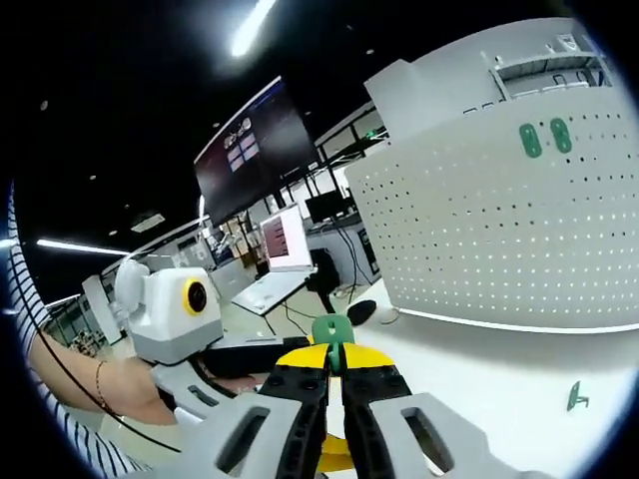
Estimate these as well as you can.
Please report the distance between the lens and the point at x=290, y=288.
Answer:
The estimated depth of the point at x=290, y=288 from the camera is 2.2 ft.
Range to the point at x=416, y=98?
Answer:
From the viewpoint of this photo, the point at x=416, y=98 is 6.8 ft away.
Seen from the camera, which is farther off, the point at x=367, y=116 or the point at x=398, y=84?
Answer:
Comparing the point at x=367, y=116 with the point at x=398, y=84, the object at greater depth is the point at x=367, y=116.
I want to know how far the point at x=248, y=92 is from the camera.
Answer:
The point at x=248, y=92 lies at roughly 6.4 ft from the camera.
distance the point at x=288, y=180 and the point at x=398, y=84
Answer:
Between the point at x=288, y=180 and the point at x=398, y=84, the distance is 8.8 ft.
Which sits closer to the camera, the point at x=220, y=278 or the point at x=288, y=180, in this frame?
Answer:
Comparing the point at x=220, y=278 and the point at x=288, y=180, the smaller distance from the camera belongs to the point at x=288, y=180.
What is the true 3D distance from the point at x=220, y=278 to the point at x=248, y=92?
Answer:
The point at x=220, y=278 and the point at x=248, y=92 sit about 11.0 ft from each other.
